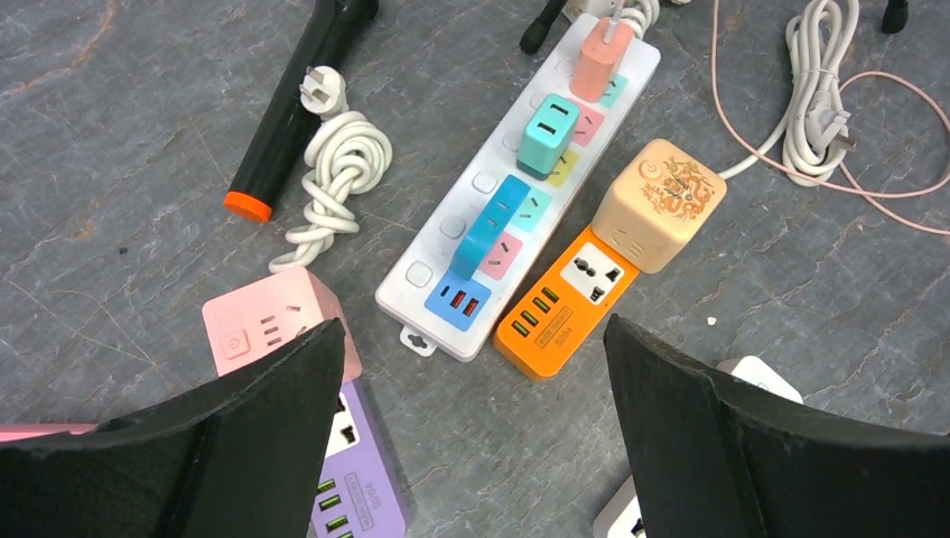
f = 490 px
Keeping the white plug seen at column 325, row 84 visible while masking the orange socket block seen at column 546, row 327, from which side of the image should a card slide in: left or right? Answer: right
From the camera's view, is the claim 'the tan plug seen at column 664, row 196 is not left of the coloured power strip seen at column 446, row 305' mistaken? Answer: no
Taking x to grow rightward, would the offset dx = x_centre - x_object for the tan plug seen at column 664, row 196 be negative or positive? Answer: negative
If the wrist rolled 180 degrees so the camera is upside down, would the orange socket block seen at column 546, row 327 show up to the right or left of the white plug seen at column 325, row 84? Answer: left
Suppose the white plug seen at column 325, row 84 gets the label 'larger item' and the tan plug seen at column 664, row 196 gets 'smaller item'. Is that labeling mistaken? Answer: yes
